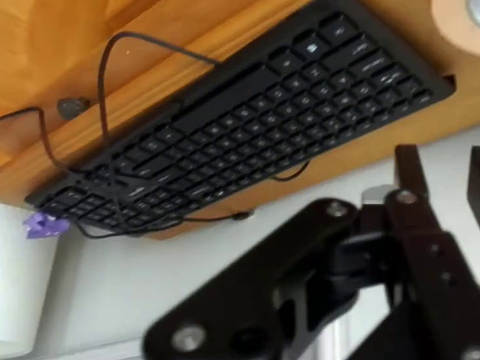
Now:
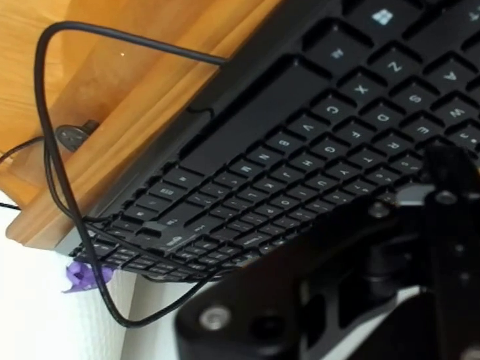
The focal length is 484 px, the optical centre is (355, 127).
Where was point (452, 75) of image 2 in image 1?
[343, 80]
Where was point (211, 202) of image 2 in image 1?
[181, 155]
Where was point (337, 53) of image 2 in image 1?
[287, 63]
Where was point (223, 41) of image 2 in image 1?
[217, 50]
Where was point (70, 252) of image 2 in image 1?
[39, 202]
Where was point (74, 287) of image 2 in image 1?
[31, 235]
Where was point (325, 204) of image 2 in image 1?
[259, 159]
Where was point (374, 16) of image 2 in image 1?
[308, 47]
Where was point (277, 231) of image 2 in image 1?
[220, 182]
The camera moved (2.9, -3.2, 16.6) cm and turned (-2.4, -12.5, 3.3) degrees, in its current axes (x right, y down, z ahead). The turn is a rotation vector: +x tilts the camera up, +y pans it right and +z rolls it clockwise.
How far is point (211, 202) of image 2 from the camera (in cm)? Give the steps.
Match in image 1: (181, 155)
Lens distortion: small
With the camera's turn undone = (181, 155) rotated by (2.4, 12.5, -3.3) degrees = (295, 140)
Disparity in x = 295 - 211 = 84 px
Pixels from centre = 295 - 355 = -60 px
Depth = (focal length * move right - pixels from centre * move ahead) / disparity = (484 * 2.9 - (-60) * 16.6) / 84 = (1403.6 - (-996)) / 84 = 2399.6 / 84 = 28.6 cm
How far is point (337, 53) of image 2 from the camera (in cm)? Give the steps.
Match in image 1: (287, 63)
Lens distortion: small
With the camera's turn undone = (287, 63) rotated by (2.4, 12.5, -3.3) degrees = (389, 44)
Disparity in x = 389 - 337 = 52 px
Pixels from centre = 389 - 355 = 34 px
Depth = (focal length * move right - pixels from centre * move ahead) / disparity = (484 * 2.9 - 34 * 16.6) / 52 = (1403.6 - 564.4) / 52 = 839.2 / 52 = 16.1 cm
